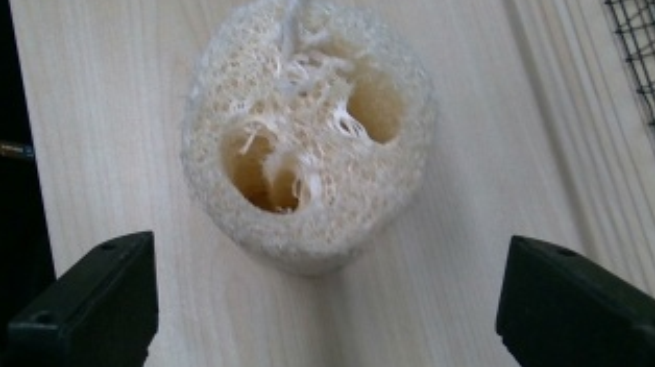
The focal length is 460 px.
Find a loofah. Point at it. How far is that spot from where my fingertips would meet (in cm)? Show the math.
Where the fingertips would meet: at (318, 249), depth ≈ 11.2 cm
Loofah: at (307, 130), depth ≈ 10.6 cm
Forward = object depth − fingertip depth = 10.6 − 11.2 = -0.6 cm
Right of the fingertips ≈ -0.3 cm
Down from the fingertips ≈ -2.8 cm
Total distance = √(forward² + right² + down²) = √((-0.6)² + (-0.3)² + (-2.8)²) = 2.9 cm
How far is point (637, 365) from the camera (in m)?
0.064
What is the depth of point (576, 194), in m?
0.176
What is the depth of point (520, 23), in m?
0.185
